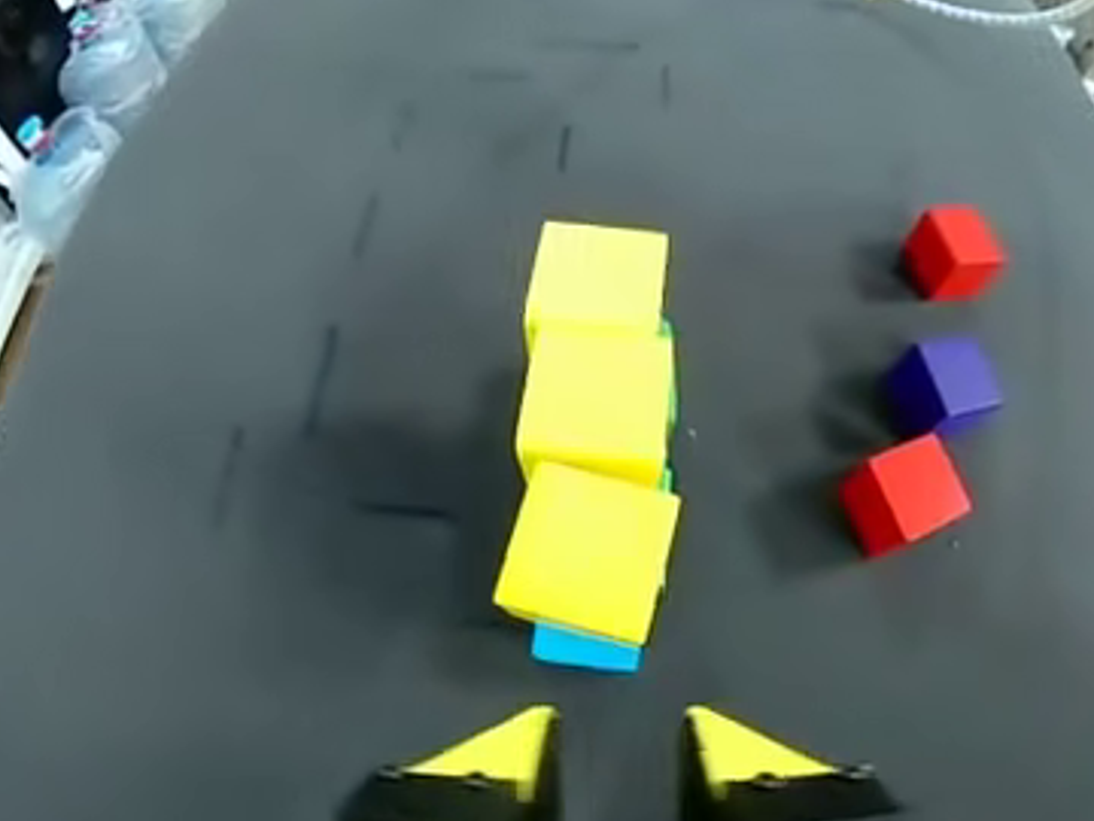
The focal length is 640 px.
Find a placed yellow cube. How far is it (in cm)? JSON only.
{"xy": [600, 275], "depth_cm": 14.5}
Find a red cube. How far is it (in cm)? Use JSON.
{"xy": [910, 491], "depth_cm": 19.5}
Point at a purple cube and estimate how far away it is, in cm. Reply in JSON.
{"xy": [943, 390], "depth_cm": 20.6}
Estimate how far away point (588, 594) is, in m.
0.122
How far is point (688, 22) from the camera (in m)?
0.313
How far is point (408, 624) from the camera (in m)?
0.203
